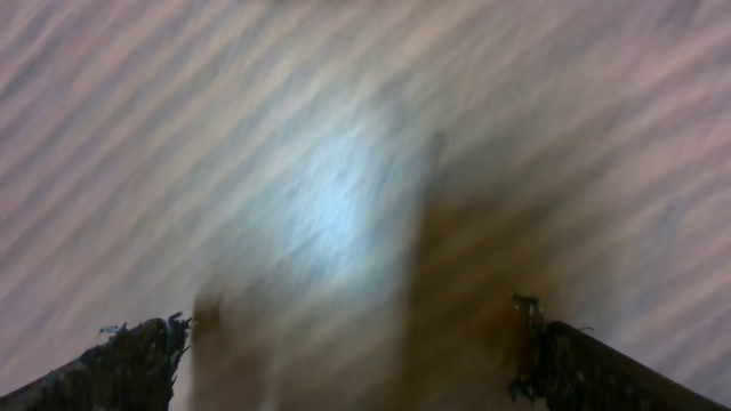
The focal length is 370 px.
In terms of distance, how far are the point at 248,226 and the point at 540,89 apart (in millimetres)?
90

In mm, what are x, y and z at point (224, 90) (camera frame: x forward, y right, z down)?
(109, -41, -33)

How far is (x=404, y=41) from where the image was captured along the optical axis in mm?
104

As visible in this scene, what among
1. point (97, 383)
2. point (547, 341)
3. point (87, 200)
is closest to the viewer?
point (97, 383)

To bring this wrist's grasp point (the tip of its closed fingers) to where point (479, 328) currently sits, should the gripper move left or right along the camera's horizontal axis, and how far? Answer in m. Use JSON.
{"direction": "right", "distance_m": 0.032}

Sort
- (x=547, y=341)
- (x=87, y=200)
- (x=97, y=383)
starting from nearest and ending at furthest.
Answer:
(x=97, y=383)
(x=547, y=341)
(x=87, y=200)

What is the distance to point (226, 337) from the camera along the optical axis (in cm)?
10.6

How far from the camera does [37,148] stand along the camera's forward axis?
0.114 m

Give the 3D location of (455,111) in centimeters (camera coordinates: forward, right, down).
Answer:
(10.2, 2.6, -2.5)

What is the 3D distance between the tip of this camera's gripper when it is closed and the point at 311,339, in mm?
17

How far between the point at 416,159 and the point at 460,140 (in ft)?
0.043

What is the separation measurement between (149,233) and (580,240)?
12.2cm

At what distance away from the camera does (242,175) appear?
0.352 feet

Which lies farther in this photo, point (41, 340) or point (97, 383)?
point (41, 340)

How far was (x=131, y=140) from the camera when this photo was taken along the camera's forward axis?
111 millimetres

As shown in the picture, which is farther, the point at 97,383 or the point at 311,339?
the point at 311,339

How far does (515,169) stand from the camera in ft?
0.327

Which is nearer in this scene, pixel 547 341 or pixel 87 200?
pixel 547 341

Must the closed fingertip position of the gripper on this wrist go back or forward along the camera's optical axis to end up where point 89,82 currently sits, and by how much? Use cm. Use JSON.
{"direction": "forward", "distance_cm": 1.8}

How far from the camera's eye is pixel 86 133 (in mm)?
113

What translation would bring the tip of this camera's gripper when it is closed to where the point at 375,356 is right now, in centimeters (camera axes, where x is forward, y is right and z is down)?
(0.7, 0.4, 0.7)

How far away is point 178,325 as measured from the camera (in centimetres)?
10.0

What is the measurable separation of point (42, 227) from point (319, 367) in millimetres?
95

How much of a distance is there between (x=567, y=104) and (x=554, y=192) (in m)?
0.024

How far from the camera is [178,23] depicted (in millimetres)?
111

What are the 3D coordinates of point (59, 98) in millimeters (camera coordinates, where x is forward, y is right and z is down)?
(114, -94, -33)
